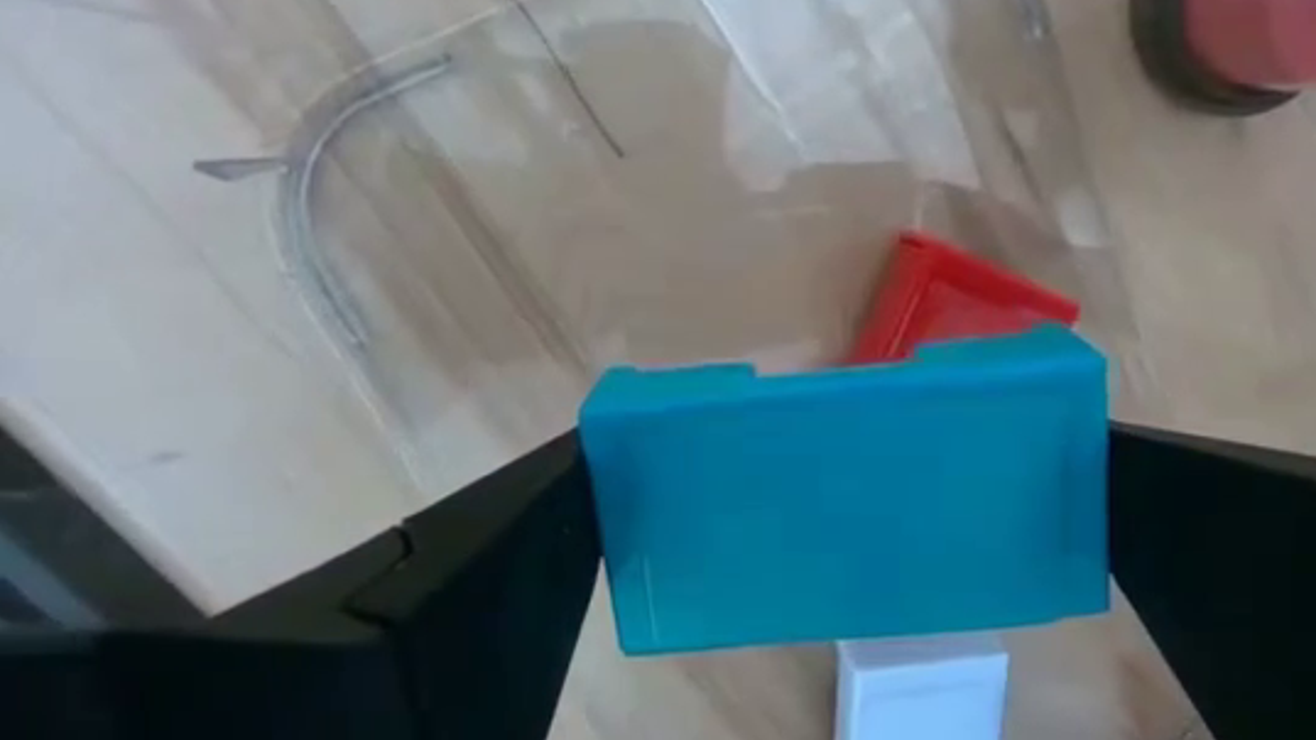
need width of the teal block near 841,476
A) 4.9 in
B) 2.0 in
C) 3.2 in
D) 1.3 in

D) 1.3 in

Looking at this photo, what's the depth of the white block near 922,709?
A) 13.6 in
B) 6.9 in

B) 6.9 in

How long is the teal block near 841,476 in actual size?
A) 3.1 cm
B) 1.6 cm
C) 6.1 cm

C) 6.1 cm

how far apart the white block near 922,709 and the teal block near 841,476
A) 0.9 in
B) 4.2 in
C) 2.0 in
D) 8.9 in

B) 4.2 in

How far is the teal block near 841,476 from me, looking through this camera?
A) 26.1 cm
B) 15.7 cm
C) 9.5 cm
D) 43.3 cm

C) 9.5 cm

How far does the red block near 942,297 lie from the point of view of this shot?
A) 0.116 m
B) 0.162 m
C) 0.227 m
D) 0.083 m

B) 0.162 m

